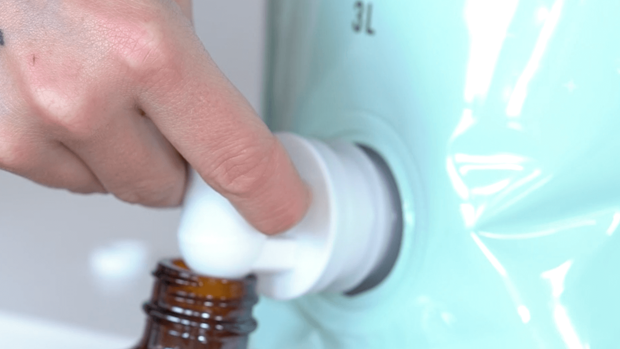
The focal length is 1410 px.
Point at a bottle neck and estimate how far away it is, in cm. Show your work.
Pixel: (199, 319)
Edges: (146, 304), (248, 334)
Apparent size = √((248 − 146)² + (334 − 304)²) = 106 px
Real size ≈ 2.9 cm
Depth = focal length × real size ÷ apparent size = 1410 × 2.9 ÷ 106 = 38.6 cm
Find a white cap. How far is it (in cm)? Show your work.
Pixel: (317, 239)
Edges: (182, 250), (399, 207)
Apparent size = √((399 − 182)² + (250 − 207)²) = 221 px
Real size ≈ 6.1 cm
Depth = focal length × real size ÷ apparent size = 1410 × 6.1 ÷ 221 = 38.9 cm
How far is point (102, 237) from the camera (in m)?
0.511
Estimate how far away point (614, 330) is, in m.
0.375
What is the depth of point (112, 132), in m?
0.357
